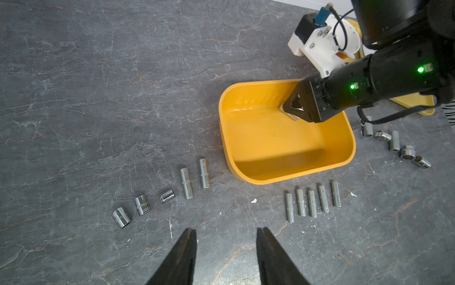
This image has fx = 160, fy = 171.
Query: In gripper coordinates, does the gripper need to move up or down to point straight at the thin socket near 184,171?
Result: Down.
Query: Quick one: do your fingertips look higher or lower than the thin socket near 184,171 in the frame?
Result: Lower.
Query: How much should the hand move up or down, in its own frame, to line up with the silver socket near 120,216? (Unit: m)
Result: Down 0.104 m.
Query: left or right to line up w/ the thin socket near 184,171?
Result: Left.
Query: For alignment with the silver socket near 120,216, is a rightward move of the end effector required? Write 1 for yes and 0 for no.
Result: 0
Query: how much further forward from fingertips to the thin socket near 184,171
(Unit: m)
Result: 0.158 m.
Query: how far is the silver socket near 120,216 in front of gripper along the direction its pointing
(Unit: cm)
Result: 10.0 cm.
